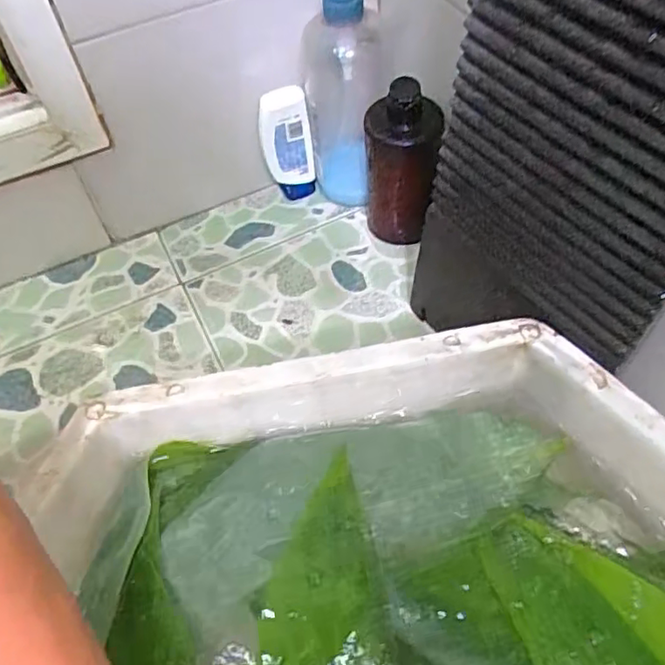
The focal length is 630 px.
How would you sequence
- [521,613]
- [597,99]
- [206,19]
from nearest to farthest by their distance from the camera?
[597,99] → [521,613] → [206,19]

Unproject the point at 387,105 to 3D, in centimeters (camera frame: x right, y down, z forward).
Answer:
(4.9, -20.3, 56.4)

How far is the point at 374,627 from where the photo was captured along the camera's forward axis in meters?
0.390

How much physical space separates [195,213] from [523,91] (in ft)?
1.365

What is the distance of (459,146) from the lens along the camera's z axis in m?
0.451

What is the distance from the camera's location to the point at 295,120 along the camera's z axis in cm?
62.9

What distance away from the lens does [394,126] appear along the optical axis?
22.40 inches

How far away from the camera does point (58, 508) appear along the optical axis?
16.06 inches

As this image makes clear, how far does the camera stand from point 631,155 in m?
0.340

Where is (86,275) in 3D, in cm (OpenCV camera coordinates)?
(-26.1, -6.1, 67.0)

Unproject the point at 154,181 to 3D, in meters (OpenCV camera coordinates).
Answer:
(-0.184, -0.157, 0.653)

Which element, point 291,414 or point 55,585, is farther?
point 291,414

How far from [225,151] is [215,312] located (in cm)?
17.1

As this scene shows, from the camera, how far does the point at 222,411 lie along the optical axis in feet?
1.459

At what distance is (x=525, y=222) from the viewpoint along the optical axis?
43.1cm

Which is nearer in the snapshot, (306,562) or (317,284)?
(306,562)

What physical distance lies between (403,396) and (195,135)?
13.88 inches

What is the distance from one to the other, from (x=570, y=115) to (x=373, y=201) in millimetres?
326

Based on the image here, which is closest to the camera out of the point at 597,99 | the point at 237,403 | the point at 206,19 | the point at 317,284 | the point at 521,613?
the point at 597,99

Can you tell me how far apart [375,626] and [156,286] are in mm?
408

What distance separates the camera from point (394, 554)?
1.399 ft

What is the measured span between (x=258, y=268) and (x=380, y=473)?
0.289 m
